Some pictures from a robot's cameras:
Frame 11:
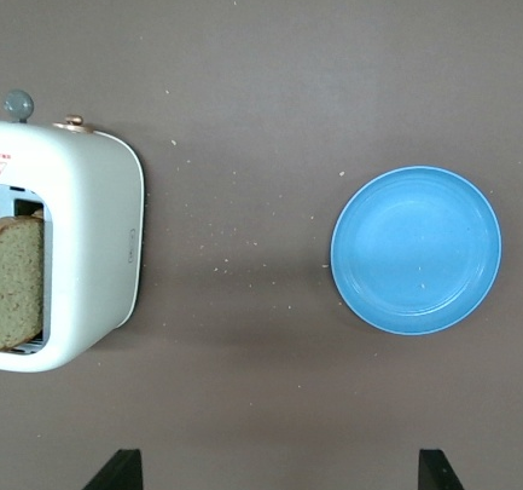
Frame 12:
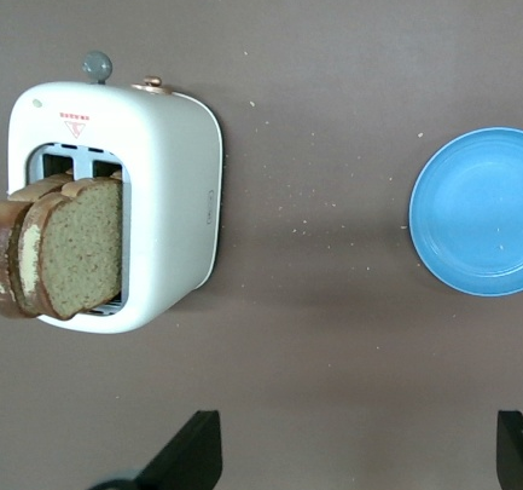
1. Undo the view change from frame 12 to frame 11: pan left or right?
left
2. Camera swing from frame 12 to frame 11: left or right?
right
